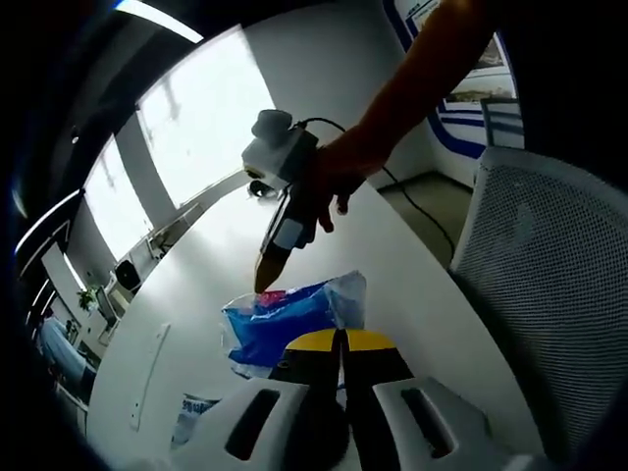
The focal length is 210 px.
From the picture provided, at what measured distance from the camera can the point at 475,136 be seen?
1224mm

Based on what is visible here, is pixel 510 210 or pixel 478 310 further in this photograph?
pixel 478 310

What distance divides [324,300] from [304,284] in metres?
0.189

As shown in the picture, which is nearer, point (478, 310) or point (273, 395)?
point (273, 395)

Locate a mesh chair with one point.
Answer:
(549, 284)

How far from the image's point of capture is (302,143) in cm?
19.4

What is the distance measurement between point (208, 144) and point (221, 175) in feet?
1.380

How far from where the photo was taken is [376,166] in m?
0.230

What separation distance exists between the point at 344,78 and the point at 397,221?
2.091 metres

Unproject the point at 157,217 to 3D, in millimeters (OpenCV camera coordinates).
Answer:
(-2513, -346, 2156)

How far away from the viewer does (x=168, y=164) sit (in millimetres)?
1908

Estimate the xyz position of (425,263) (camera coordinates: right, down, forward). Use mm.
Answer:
(126, 30, 265)

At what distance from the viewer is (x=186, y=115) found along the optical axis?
5.457ft

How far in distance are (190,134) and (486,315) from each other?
2.839 m

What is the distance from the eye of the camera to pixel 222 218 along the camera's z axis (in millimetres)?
953

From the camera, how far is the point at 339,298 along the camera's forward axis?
0.138 m

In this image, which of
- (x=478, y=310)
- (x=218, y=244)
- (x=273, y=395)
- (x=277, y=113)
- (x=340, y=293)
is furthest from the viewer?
(x=218, y=244)

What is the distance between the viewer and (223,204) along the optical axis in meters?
1.321
